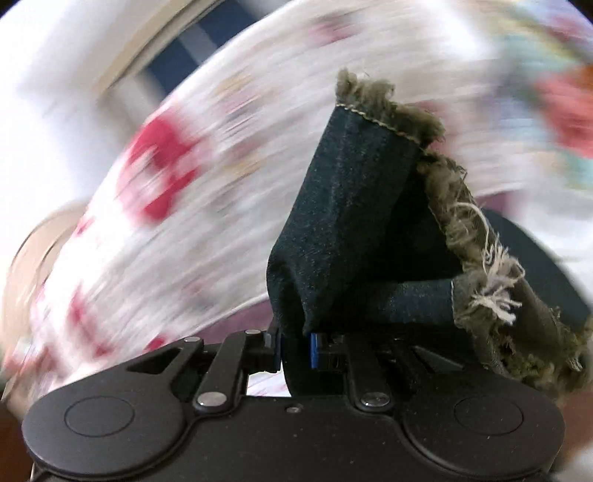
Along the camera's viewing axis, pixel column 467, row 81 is 0.296 metres out.
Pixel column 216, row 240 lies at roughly 0.482 metres from the camera.
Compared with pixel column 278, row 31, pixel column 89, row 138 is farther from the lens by 1.523 metres.
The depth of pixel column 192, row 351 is 0.079 metres.
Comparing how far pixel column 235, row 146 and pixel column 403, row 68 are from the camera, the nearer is pixel column 403, row 68.
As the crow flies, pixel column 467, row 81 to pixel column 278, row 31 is 0.314 metres.
